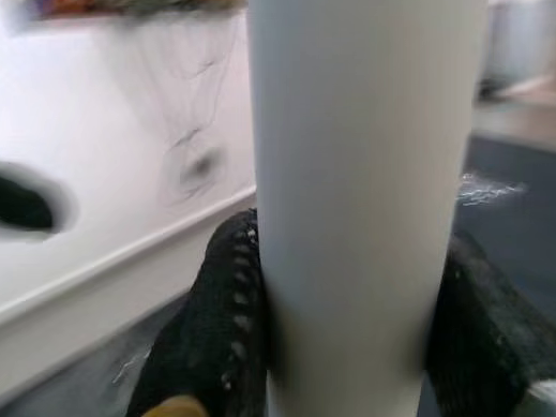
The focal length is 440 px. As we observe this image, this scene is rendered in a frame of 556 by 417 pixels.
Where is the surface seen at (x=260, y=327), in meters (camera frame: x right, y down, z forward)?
(-0.003, 0.019, 0.069)

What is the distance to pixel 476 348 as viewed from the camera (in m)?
0.06

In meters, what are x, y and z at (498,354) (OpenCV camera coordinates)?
(0.030, 0.020, 0.058)

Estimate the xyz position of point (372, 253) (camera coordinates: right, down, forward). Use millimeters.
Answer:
(14, 6, 61)

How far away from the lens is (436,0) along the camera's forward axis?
0.169ft

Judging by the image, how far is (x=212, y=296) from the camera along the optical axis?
0.07 meters

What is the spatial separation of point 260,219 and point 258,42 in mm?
27

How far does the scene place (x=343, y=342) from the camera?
0.226 ft

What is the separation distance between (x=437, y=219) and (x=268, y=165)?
0.03 metres

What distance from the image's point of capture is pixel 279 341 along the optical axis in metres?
0.07

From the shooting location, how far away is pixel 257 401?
67 millimetres

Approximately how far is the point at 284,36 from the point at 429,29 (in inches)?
0.72

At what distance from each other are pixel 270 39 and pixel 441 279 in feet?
0.15

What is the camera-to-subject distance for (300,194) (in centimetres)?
6.2

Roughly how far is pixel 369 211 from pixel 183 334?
0.03m

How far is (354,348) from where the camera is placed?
69mm

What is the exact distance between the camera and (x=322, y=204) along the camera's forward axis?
6.1cm

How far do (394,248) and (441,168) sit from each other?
0.042 feet
